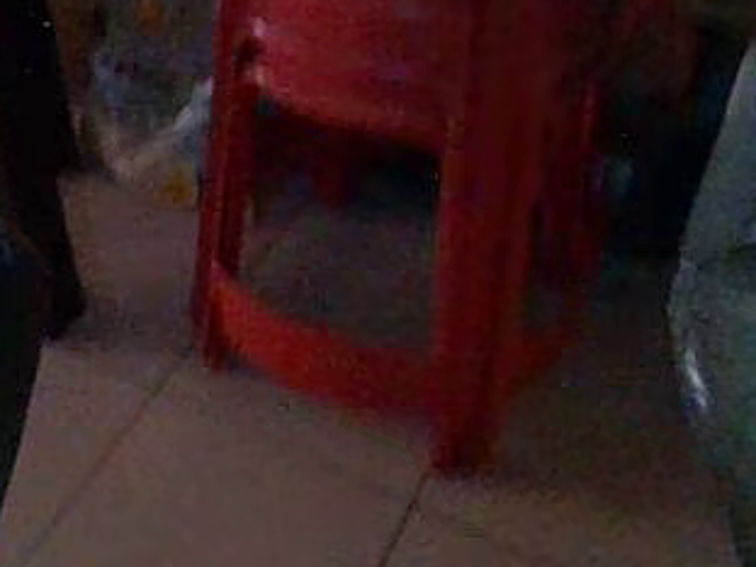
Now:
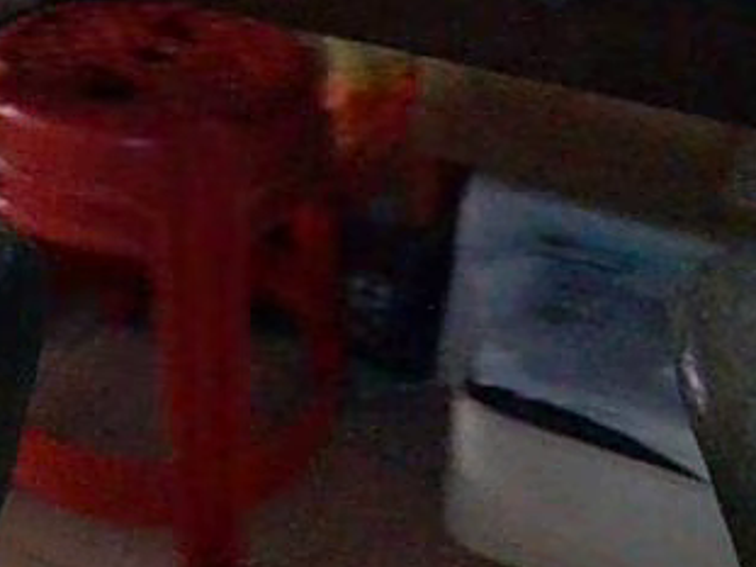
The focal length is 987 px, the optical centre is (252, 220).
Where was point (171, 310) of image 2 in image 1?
[452, 192]
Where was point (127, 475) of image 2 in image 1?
[385, 364]
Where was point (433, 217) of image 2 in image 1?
[692, 89]
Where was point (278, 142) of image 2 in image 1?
[580, 5]
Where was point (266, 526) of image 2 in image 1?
[509, 416]
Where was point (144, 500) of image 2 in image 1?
[400, 389]
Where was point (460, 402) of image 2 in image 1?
hidden
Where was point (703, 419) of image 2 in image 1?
on the gripper
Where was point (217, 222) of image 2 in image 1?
[514, 96]
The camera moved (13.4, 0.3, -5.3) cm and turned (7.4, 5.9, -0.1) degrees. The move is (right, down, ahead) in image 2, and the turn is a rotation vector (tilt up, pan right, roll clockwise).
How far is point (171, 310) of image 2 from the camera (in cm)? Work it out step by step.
In image 1: (452, 192)
Lens distortion: small
Without the rotation = (452, 192) rotated by (-7.4, -5.9, 0.1) degrees = (348, 320)
Parallax in x = 348 - 171 = 177 px
Pixels from centre = 348 - 252 = 96 px
Depth = (focal length × move right - pixels from centre × move ahead) / parallax = (987 × 13.4 - 96 × (-5.3)) / 177 = (13225.8 - (-508.8)) / 177 = 13734.6 / 177 = 77.6 cm
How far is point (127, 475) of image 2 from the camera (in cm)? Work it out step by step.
In image 1: (385, 364)
Lens distortion: small
Without the rotation = (385, 364) rotated by (-7.4, -5.9, 0.1) degrees = (284, 496)
Parallax in x = 284 - 127 = 157 px
Pixels from centre = 284 - 252 = 32 px
Depth = (focal length × move right - pixels from centre × move ahead) / parallax = (987 × 13.4 - 32 × (-5.3)) / 157 = (13225.8 - (-169.6)) / 157 = 13395.4 / 157 = 85.3 cm
